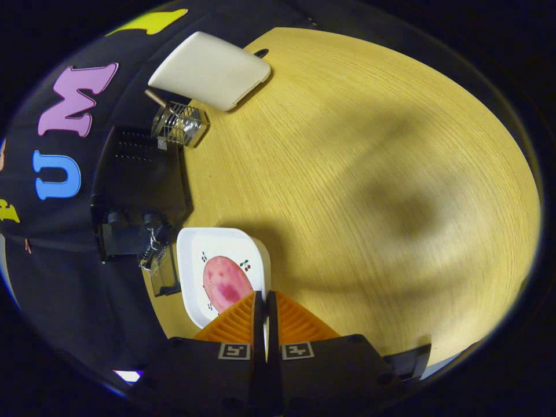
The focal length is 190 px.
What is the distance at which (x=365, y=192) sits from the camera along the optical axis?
0.146 m

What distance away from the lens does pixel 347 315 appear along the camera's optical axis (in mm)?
142

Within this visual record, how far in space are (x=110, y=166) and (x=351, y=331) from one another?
451 mm

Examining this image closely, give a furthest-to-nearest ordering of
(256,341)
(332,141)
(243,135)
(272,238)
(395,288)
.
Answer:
(243,135), (272,238), (332,141), (395,288), (256,341)

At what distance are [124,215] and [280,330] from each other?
292 millimetres

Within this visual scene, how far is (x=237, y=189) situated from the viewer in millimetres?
251

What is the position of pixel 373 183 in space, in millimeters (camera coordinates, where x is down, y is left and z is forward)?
(-24, -79, 142)

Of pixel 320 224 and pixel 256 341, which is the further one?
pixel 320 224

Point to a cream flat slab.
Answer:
[210,69]

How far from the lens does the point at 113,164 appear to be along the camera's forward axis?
0.800ft

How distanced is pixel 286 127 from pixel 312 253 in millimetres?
162

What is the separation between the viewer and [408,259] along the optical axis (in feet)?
0.386

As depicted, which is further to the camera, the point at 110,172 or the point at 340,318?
the point at 110,172

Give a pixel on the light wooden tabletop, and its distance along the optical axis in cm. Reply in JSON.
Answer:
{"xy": [368, 174], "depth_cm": 14.5}

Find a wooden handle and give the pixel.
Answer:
(156, 97)

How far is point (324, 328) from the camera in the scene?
0.083 m

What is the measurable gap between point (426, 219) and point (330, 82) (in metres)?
0.192

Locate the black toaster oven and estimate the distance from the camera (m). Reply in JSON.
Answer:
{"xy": [139, 174], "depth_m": 0.276}

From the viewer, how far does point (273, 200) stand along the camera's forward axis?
211mm

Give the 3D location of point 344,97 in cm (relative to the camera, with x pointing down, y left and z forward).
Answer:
(-13.4, -7.1, 15.8)

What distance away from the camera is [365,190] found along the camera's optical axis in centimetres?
14.7

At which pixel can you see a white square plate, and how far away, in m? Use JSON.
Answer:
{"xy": [194, 255], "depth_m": 0.245}
